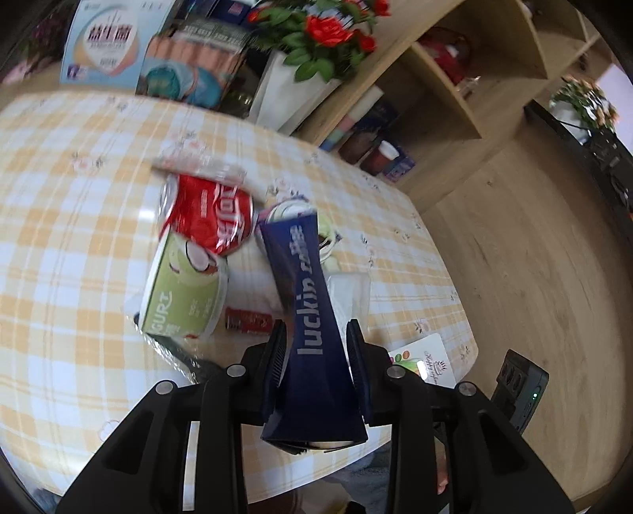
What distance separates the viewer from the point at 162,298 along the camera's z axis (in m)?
0.129

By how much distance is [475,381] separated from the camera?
601 mm

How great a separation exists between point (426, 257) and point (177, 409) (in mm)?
635

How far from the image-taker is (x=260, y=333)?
23.0 cm

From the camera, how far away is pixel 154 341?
0.554 ft

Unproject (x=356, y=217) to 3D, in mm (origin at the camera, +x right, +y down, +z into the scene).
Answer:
(81, -89, 467)

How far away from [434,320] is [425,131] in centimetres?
67.8

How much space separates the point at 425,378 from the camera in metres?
0.211

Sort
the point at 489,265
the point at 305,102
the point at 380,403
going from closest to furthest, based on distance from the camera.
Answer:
the point at 380,403 < the point at 305,102 < the point at 489,265

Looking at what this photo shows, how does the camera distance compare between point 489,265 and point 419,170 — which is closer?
point 489,265

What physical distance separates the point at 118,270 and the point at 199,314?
0.375ft

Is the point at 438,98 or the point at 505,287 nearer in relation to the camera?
the point at 505,287

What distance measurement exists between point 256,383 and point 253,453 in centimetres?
16.5

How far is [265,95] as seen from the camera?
432 millimetres

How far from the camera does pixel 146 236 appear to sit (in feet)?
0.684

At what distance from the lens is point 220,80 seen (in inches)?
13.43

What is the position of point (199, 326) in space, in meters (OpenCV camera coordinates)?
(-0.080, 0.044, 0.152)
